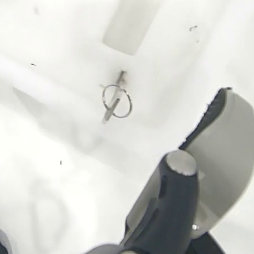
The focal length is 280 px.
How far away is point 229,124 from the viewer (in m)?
0.097

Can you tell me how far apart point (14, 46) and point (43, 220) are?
6.14 inches

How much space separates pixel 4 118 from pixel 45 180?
6.4 cm

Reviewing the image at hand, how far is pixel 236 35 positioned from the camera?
0.674 ft

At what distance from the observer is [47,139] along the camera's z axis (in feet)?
0.755

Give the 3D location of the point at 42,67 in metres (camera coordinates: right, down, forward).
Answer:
(-0.057, -0.040, 0.180)

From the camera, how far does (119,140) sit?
18.2cm

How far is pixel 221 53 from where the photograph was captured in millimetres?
208

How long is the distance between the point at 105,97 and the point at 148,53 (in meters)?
0.038

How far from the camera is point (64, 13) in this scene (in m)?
0.176

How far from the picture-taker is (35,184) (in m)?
0.240

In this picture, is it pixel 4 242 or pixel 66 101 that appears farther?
pixel 4 242

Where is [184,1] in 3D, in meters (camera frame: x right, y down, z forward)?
(0.034, -0.074, 0.169)

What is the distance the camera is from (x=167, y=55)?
176 mm

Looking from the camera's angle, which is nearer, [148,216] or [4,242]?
[148,216]

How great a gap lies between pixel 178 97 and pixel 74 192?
0.396 feet

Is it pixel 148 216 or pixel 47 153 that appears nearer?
pixel 148 216
